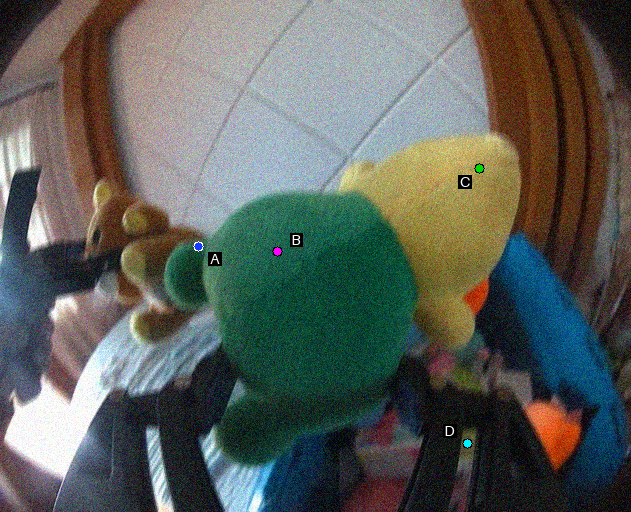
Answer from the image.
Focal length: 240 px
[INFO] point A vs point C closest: Point C.
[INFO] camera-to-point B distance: 7.9 centimetres.
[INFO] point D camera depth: 20.9 centimetres.
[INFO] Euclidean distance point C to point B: 8.7 centimetres.
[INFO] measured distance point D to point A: 36.9 centimetres.
